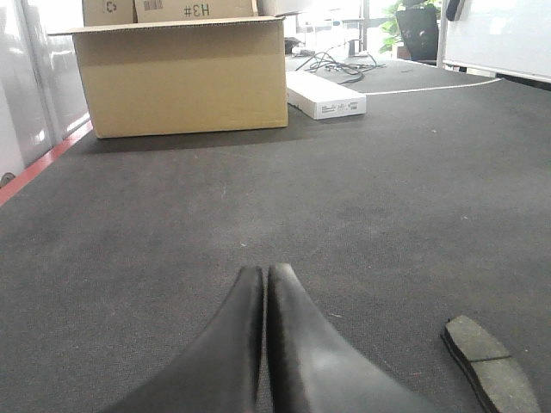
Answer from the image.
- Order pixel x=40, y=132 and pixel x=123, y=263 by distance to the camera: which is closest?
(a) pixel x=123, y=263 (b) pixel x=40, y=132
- (a) pixel x=123, y=263
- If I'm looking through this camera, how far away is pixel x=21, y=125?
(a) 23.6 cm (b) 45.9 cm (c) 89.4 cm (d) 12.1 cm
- (c) 89.4 cm
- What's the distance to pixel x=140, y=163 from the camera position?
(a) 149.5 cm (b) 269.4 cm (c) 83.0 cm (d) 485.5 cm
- (c) 83.0 cm
